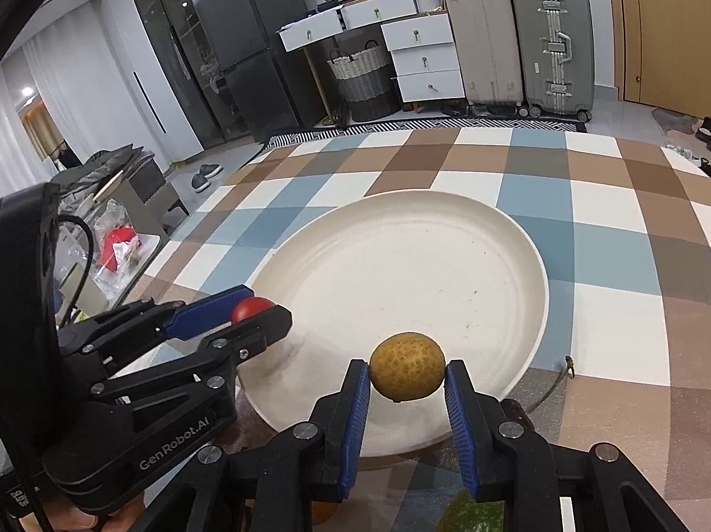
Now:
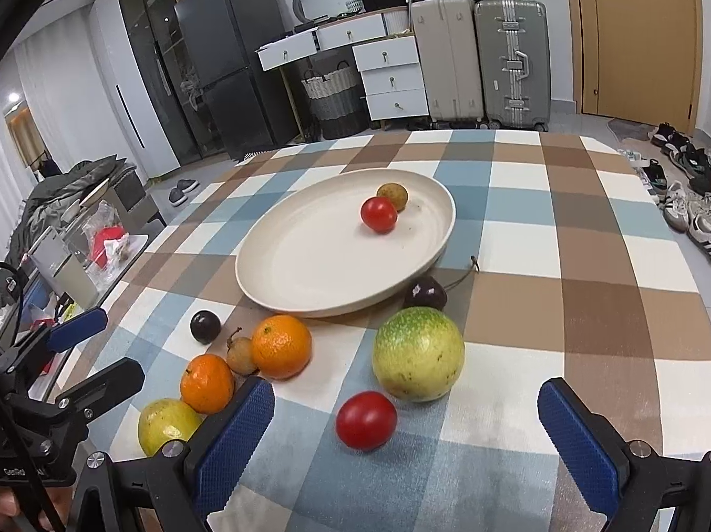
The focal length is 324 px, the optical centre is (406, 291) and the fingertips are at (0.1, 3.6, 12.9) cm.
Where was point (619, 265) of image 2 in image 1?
out of view
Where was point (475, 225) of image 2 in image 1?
[564, 291]
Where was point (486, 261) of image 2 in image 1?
[581, 357]
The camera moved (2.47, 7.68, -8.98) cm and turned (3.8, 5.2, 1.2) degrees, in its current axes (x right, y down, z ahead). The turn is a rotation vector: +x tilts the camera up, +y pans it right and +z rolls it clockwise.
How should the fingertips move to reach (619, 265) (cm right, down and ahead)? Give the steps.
Match in image 1: out of view, so can't triangulate
Depth ≈ 24.5 cm
Right of the camera ≈ 19.2 cm
Down from the camera ≈ -2.4 cm
Offset = (right, down, depth) - fingertips = (19.2, -2.4, 24.5) - (0.1, 3.6, 12.9) = (19.1, -6.0, 11.6) cm
Would closing now pinch that exact spot? no
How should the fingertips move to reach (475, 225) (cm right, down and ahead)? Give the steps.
Match in image 1: (564, 291)
Lens distortion: small
Without the rotation = (564, 291) rotated by (-3.8, -5.2, -1.2) degrees = (529, 309)
Parallax in y = 309 - 225 = 84 px
Pixels from centre = 309 - 291 = 18 px
Depth = (focal length · move down - pixels from centre · move ahead) / parallax = (324 · 7.68 - 18 · (-8.98)) / 84 = (2488.32 - (-161.64)) / 84 = 2649.96 / 84 = 31.5 cm
Right of the camera ≈ 6.9 cm
Down from the camera ≈ -6.6 cm
Offset = (right, down, depth) - fingertips = (6.9, -6.6, 31.5) - (0.1, 3.6, 12.9) = (6.8, -10.2, 18.6) cm
Would closing now pinch that exact spot? no
